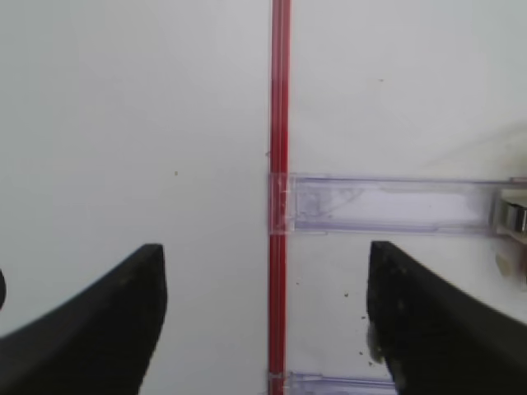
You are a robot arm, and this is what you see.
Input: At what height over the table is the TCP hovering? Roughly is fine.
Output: 13 centimeters
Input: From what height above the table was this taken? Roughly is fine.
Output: 25 centimeters
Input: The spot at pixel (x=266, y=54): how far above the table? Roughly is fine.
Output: 0 centimeters
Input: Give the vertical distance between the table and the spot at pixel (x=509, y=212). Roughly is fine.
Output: 2 centimeters
